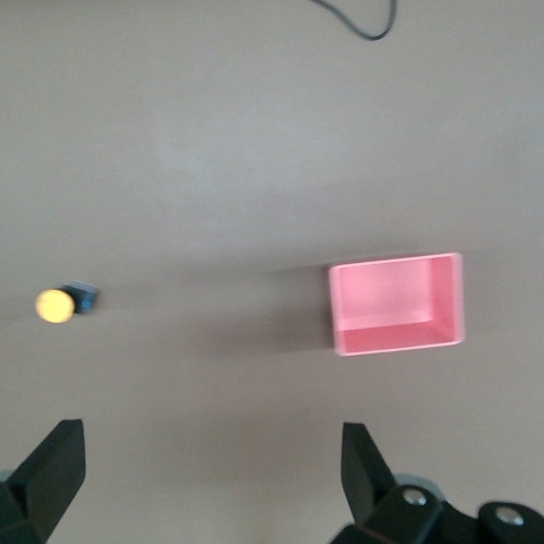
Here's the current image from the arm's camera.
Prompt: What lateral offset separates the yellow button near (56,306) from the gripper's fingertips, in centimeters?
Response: Left 20.5cm.

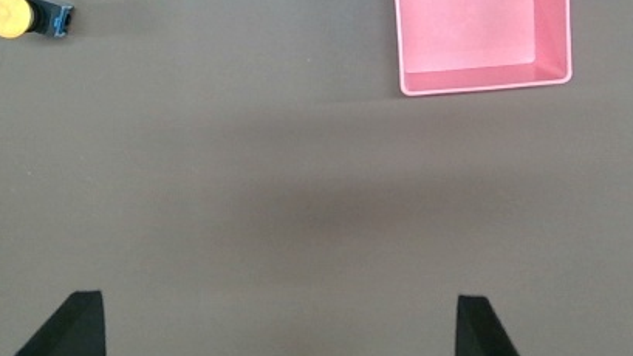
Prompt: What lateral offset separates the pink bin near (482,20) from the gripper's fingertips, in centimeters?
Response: Right 16.2cm.

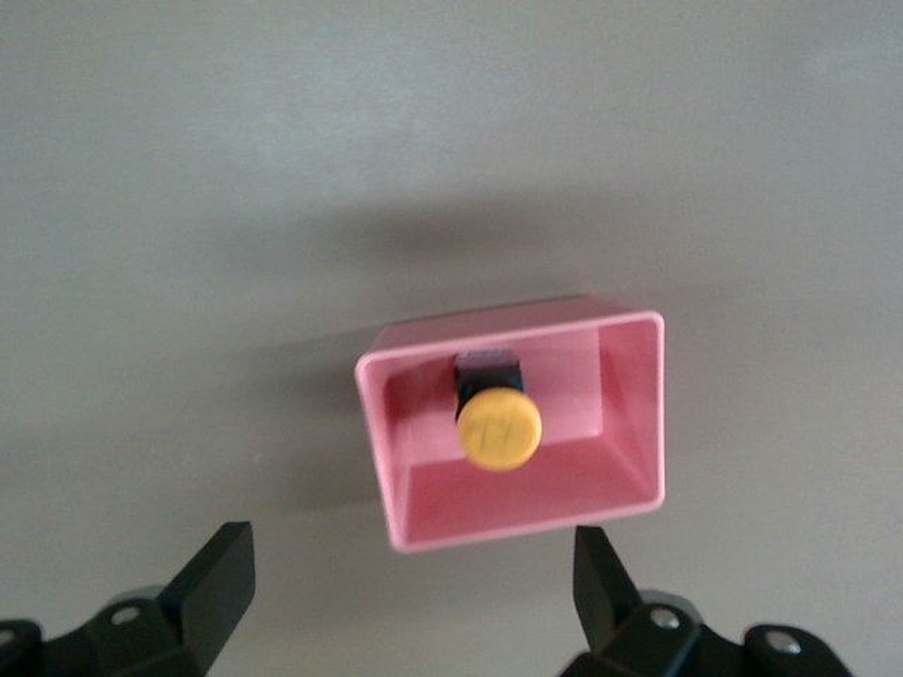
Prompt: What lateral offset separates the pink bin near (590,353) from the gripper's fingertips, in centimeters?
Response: Right 9.4cm.

